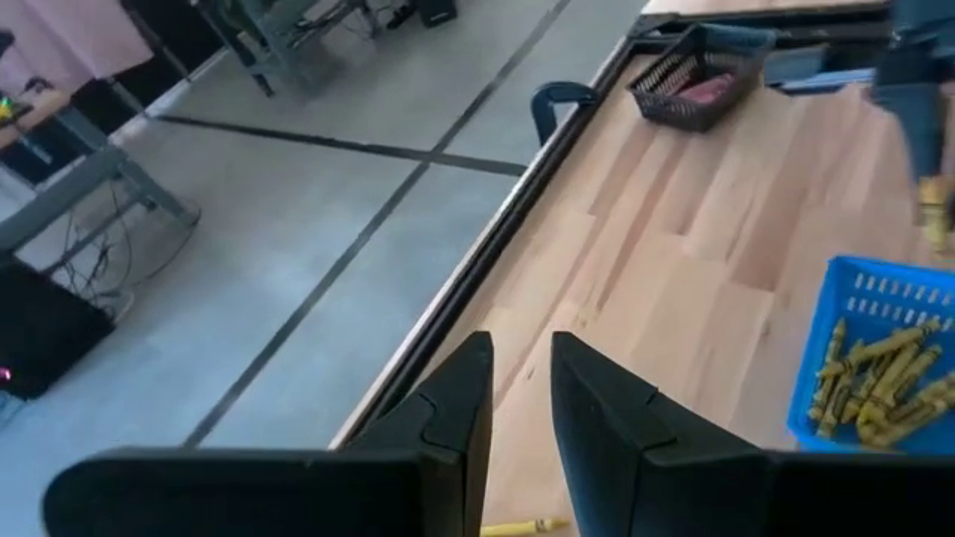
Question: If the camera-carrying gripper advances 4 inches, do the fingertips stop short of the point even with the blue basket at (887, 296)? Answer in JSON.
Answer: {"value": true}

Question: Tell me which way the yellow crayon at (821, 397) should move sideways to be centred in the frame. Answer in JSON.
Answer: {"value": "left"}

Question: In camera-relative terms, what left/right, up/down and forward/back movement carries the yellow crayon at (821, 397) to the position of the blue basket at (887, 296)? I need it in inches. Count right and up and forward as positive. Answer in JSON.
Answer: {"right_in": 2.2, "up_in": 2.9, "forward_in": 0.4}

